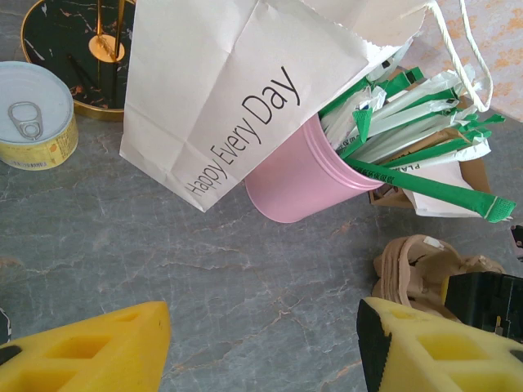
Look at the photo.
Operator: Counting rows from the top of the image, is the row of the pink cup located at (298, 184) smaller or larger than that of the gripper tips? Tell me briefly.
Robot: The row number is smaller for the pink cup located at (298, 184).
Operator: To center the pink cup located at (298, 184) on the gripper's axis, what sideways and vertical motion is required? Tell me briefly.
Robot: Move 0.036 m to the right and 0.054 m down.
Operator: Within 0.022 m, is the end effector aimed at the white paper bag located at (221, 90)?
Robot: nope
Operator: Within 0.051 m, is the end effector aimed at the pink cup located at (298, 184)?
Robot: nope
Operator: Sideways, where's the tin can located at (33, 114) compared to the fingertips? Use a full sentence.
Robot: The arm's lateral step to align the jaws with the tin can located at (33, 114) is 0.189 m to the left.
